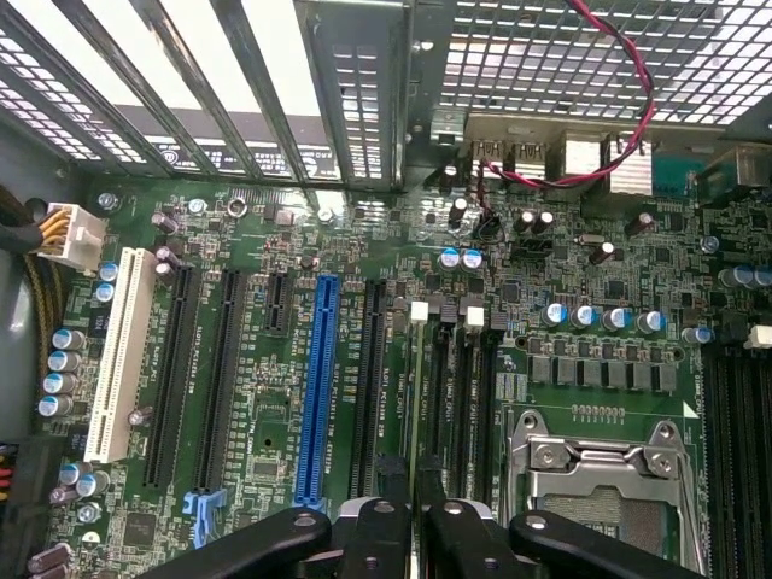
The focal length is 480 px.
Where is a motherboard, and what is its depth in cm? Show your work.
Pixel: (333, 332)
Opposite edges: (77, 373), (702, 367)
Span in pixels = √((702 − 77)² + (373 − 367)²) = 625 px
Real span ≈ 26.4 cm
Distance from the camera = focal length × real span / span in pixels = 480 × 26.4 / 625 = 20.3 cm
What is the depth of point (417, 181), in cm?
21.5
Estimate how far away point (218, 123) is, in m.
0.169
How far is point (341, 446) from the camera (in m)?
0.193
